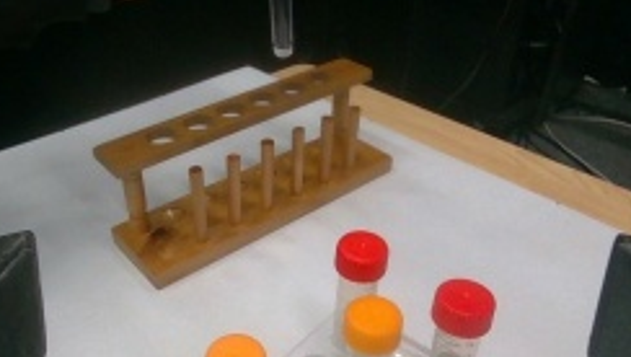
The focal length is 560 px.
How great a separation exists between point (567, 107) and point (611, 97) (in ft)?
0.799

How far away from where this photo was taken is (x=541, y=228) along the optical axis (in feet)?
1.484

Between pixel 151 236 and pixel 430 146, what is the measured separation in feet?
1.034

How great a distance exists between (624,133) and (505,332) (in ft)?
6.085

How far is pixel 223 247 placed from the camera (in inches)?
15.76

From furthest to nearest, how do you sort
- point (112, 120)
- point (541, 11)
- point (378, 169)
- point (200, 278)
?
point (541, 11)
point (112, 120)
point (378, 169)
point (200, 278)

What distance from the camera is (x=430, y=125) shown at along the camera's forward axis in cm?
63.3

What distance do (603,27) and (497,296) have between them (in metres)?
2.051

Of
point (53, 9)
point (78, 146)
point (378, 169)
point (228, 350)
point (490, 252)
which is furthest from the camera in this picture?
point (78, 146)

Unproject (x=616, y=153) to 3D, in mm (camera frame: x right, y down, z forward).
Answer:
(924, -71, 1846)

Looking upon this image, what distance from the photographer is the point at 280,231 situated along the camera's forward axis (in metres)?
0.436

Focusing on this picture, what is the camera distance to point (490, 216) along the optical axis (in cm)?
46.3

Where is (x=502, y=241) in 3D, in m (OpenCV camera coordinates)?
(0.139, 0.048, 0.436)

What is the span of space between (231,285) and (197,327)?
0.043 m

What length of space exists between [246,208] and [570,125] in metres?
1.826

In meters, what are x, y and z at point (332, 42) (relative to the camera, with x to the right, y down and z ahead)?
(0.044, -0.403, 1.732)

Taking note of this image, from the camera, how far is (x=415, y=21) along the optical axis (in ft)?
5.413

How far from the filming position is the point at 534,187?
536mm

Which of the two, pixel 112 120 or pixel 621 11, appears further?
pixel 621 11

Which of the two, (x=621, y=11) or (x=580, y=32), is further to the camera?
(x=621, y=11)

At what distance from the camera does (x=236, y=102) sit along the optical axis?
1.407 ft

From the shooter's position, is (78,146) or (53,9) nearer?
(53,9)

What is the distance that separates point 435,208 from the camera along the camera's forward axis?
0.469 metres
